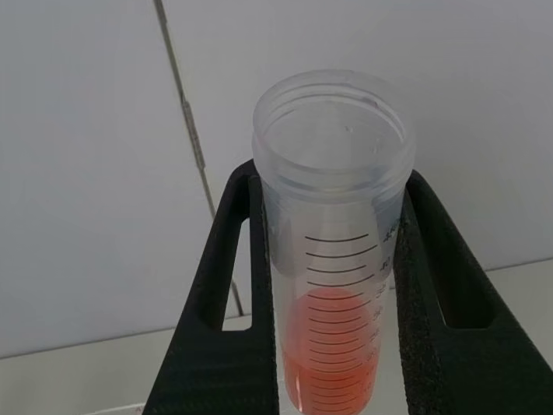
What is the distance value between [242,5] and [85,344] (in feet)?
0.991

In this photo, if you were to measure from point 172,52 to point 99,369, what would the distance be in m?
0.257

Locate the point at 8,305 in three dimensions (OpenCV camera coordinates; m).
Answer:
(-0.195, 0.071, 0.371)

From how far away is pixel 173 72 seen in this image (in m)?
0.262

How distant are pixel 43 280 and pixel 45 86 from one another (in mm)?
157

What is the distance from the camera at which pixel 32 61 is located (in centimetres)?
24.9

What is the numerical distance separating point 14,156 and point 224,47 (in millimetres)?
136

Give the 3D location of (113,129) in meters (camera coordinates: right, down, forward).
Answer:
(-0.091, -0.044, 0.281)

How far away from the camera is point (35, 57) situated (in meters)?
0.248

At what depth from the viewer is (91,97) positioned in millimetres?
267

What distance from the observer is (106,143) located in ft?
0.939

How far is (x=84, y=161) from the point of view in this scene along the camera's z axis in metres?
0.293

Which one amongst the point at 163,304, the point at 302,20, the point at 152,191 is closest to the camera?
the point at 302,20

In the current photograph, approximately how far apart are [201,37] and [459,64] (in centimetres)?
14.3

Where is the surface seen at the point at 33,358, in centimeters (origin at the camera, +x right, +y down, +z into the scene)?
(-19.4, 12.1, 40.8)

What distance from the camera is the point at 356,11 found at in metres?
0.250

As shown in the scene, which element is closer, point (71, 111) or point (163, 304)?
point (71, 111)

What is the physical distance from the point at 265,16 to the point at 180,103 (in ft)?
0.218

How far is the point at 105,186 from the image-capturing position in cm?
30.7

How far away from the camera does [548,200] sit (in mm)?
360

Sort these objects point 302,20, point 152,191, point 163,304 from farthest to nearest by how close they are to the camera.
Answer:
point 163,304
point 152,191
point 302,20

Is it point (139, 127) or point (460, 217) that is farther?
point (460, 217)
